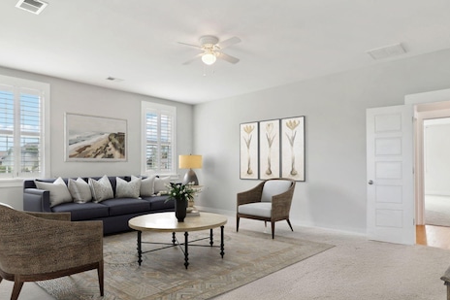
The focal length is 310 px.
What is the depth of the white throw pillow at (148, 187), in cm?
585.5
